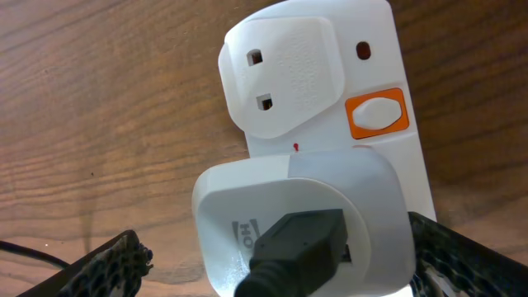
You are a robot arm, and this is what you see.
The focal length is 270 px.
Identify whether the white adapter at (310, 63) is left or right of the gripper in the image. Going by the photo, right.
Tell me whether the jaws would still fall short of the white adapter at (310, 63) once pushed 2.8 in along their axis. No
